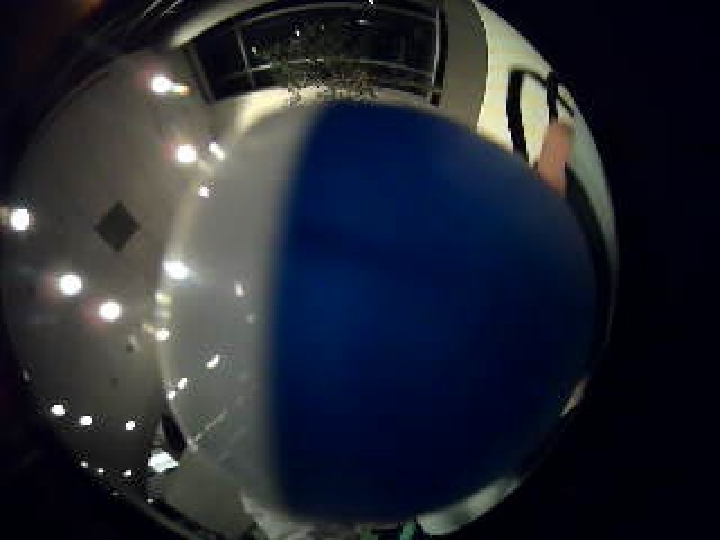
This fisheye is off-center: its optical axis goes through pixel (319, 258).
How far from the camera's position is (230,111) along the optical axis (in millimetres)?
2010
